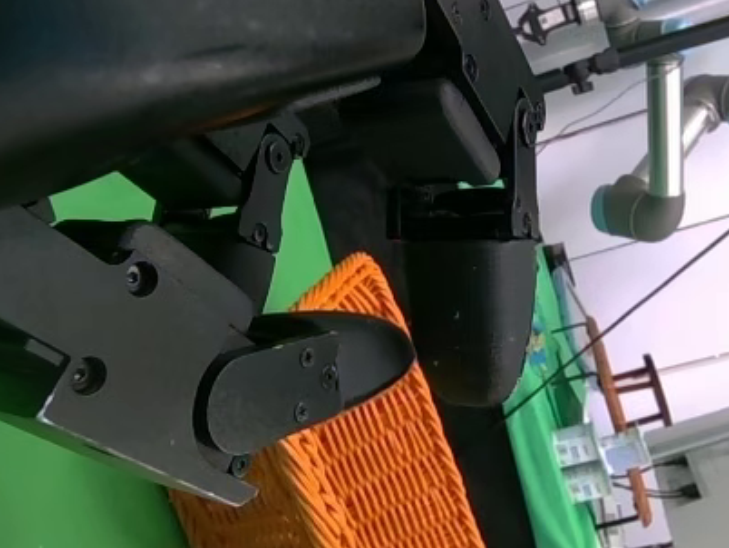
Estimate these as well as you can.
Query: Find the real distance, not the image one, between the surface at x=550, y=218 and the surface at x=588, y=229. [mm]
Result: 118 millimeters
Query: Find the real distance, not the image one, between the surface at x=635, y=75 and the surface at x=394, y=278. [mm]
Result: 1289 millimeters
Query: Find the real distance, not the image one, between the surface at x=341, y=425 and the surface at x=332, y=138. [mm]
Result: 523 millimeters
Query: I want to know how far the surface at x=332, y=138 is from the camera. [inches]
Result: 35.6 inches
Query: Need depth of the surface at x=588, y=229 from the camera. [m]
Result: 2.045 meters
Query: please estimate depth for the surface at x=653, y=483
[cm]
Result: 149.4 centimeters
